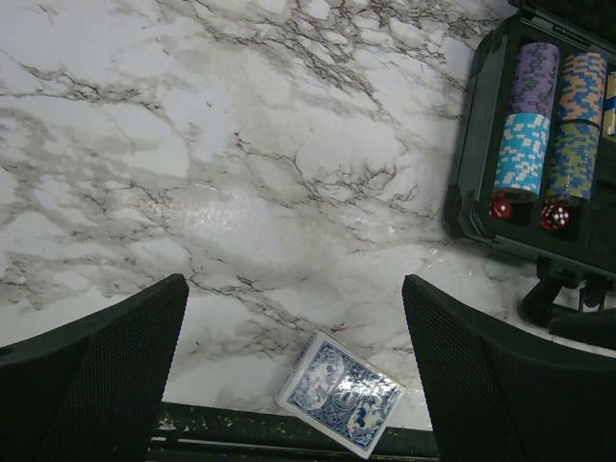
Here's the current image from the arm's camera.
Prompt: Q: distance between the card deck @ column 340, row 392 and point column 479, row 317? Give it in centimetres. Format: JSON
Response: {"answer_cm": 22.6}

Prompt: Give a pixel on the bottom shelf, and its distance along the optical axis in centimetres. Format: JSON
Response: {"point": null, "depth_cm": null}

